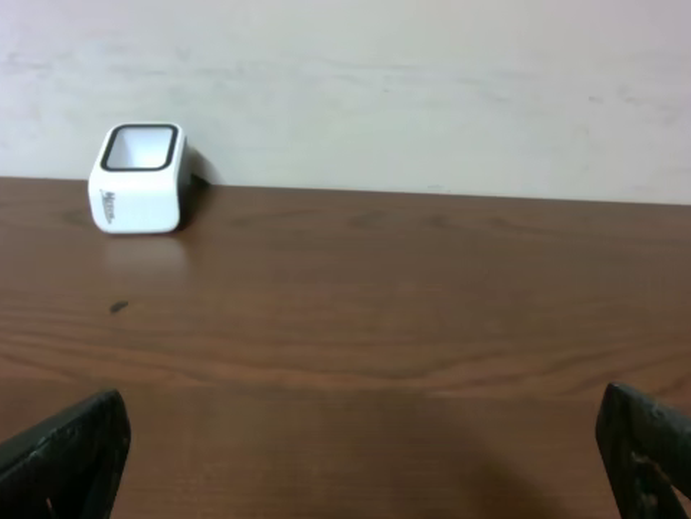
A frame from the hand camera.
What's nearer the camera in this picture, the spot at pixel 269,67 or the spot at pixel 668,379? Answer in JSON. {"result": "spot at pixel 668,379"}
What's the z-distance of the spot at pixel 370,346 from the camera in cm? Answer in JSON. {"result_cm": 35.9}
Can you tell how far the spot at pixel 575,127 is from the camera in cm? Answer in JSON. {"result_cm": 55.8}
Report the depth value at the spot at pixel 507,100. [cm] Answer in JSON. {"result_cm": 54.6}
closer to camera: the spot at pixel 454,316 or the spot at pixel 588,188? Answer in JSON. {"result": "spot at pixel 454,316"}
